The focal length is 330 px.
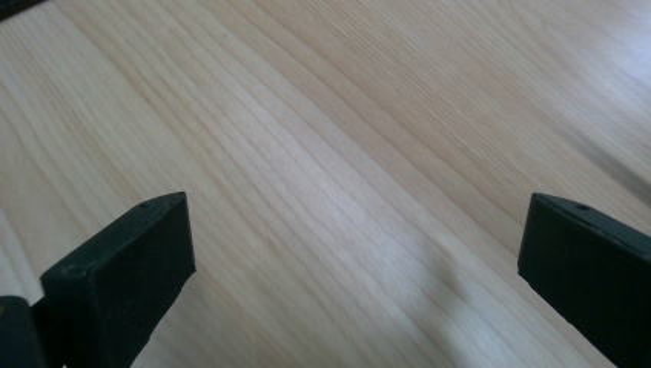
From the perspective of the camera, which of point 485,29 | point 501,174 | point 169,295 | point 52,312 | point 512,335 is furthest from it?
point 485,29

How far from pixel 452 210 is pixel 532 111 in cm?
6.5

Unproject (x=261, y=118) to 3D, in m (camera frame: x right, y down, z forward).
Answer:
(-0.027, -0.028, 0.144)

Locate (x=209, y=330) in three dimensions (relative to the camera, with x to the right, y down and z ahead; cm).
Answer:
(-3.9, 4.9, 11.1)

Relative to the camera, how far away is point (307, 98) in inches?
5.84

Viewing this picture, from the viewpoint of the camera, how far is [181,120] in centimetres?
14.2

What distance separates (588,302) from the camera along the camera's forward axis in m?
0.07

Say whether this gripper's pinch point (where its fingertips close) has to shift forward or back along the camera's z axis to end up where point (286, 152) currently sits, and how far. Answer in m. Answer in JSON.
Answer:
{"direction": "forward", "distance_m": 0.025}

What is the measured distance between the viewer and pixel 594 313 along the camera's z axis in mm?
70

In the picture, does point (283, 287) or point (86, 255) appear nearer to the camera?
point (86, 255)

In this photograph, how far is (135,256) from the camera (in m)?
0.06

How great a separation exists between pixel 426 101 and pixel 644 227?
0.10m

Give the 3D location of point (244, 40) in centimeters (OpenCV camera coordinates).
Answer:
(-3.9, -6.9, 16.0)

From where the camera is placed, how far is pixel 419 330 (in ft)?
0.37

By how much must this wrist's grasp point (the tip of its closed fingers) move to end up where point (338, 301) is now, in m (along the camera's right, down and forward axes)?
(-0.004, 0.034, 0.004)

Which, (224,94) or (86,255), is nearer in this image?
(86,255)

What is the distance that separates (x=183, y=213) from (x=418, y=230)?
0.276 ft

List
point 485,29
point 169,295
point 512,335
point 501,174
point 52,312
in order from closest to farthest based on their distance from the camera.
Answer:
point 52,312 → point 169,295 → point 512,335 → point 501,174 → point 485,29

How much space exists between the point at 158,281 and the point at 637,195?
176 mm

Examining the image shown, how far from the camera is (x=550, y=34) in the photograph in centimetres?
16.9

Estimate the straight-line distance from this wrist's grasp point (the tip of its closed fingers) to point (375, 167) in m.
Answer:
0.03

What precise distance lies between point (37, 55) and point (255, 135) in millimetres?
112

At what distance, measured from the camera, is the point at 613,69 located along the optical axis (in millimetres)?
161

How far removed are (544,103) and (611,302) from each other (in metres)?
0.11

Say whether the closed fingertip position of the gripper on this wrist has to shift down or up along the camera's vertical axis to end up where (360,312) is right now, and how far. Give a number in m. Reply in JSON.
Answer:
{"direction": "down", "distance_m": 0.038}

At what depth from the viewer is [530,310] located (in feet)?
0.38

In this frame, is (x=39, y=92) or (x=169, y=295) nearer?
(x=169, y=295)
